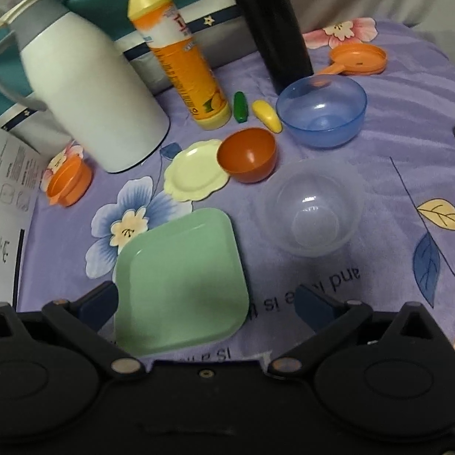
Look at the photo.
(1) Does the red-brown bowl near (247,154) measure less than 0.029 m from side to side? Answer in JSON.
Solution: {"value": false}
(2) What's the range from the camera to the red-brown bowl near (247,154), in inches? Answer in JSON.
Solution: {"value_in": 11.8}
